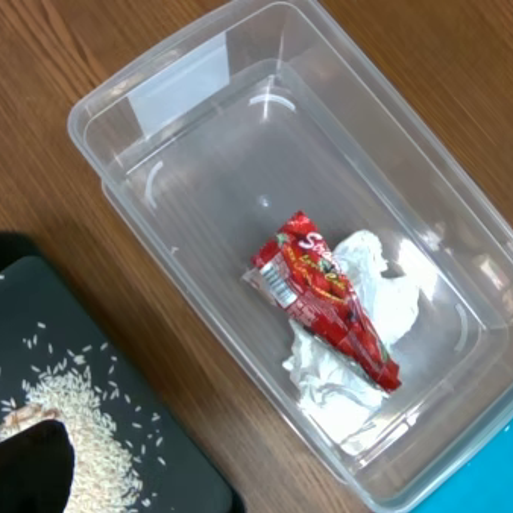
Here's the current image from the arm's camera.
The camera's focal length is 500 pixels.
how much further forward from the jaw tips to the red wrapper at (x=331, y=304)
Reply in plain English.
22.1 cm along the approach axis.
What is the lateral distance, with direction, from the gripper tips to the red wrapper at (x=331, y=304)? Reply in plain English.
1.4 cm right to line up with the red wrapper at (x=331, y=304).
